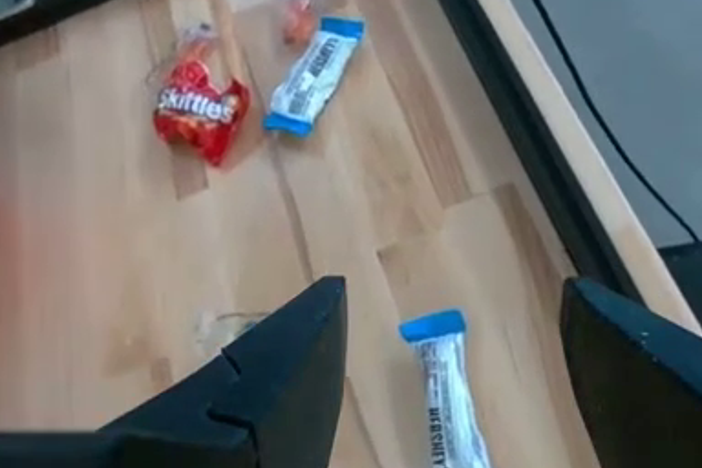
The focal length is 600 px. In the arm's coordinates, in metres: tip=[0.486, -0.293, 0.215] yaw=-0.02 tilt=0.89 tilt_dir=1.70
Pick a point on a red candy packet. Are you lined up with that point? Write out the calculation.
Red candy packet: at (200, 114)
Going straight down, the gripper lands at: (514, 455)
Error right in the picture ≈ -0.177 m
Error up in the picture ≈ 0.197 m
Picture right, in the arm's axes = (cos(yaw), sin(yaw)) = (cos(-0.02), sin(-0.02)) = (1.000, -0.020)
Picture up, in the arm's axes = (-sin(yaw), cos(yaw)) = (0.020, 1.000)
Move = error right × picture right + error up × picture up = -0.177 × (1.000, -0.020) + 0.197 × (0.020, 1.000) = (-0.173, 0.201) m
Target = tip + move = (0.486, -0.293) + (-0.173, 0.201) = (0.313, -0.092) m
Length of the move = √((-0.173)² + 0.201²) = 0.265 m
Lined up (within 0.02 m)? 0.265 ≥ 0.02, so no
